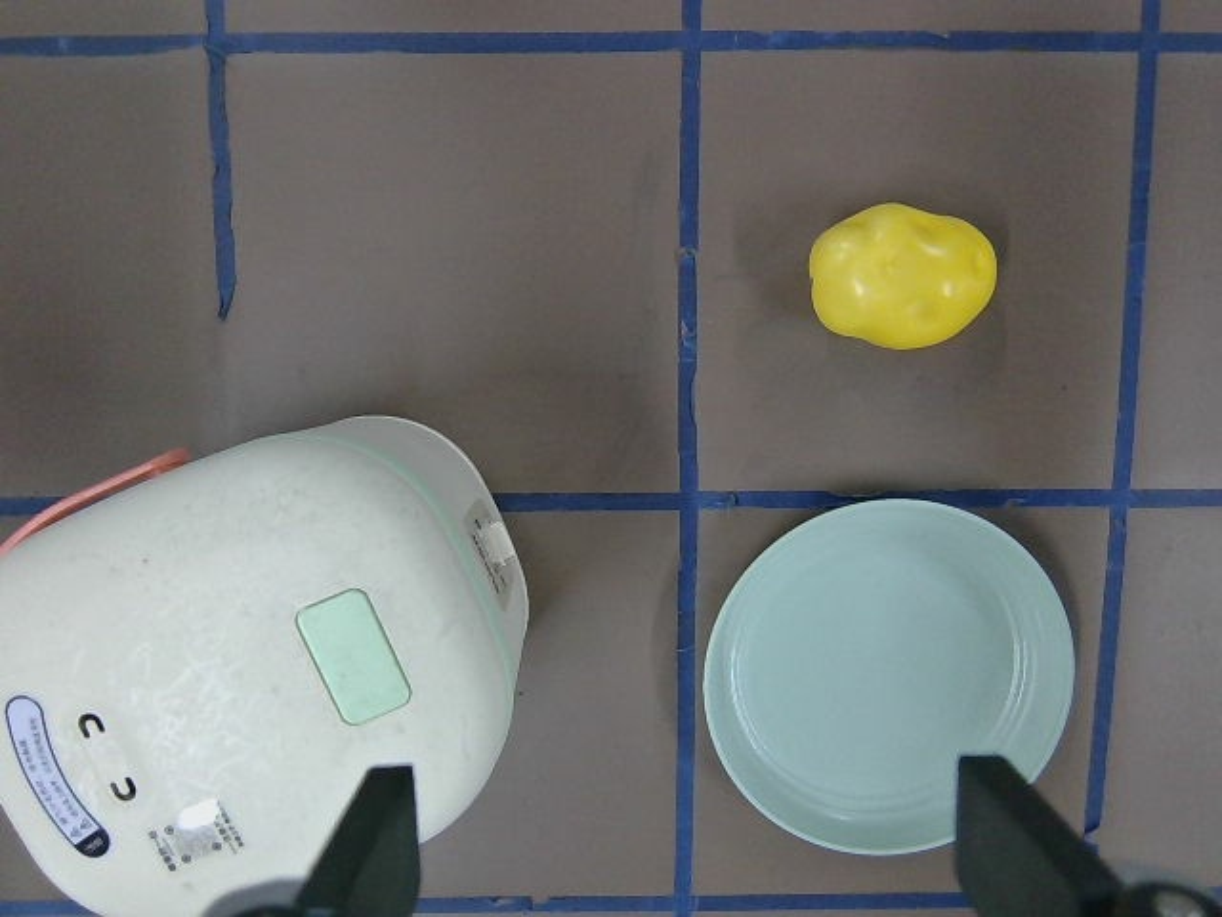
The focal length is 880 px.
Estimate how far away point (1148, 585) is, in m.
0.500
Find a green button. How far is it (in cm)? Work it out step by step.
Pixel: (340, 629)
Opposite edges: (327, 599), (381, 713)
Size in pixels = √((381 − 327)² + (713 − 599)²) = 126 px
True size ≈ 4.4 cm
Distance from the camera = focal length × true size / size in pixels = 880 × 4.4 / 126 = 30.7 cm
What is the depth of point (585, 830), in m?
0.515
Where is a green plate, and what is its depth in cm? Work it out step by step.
Pixel: (892, 640)
Opposite edges: (736, 784), (1036, 564)
Size in pixels = √((1036 − 736)² + (784 − 564)²) = 372 px
True size ≈ 20.4 cm
Distance from the camera = focal length × true size / size in pixels = 880 × 20.4 / 372 = 48.3 cm
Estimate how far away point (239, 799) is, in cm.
31.0
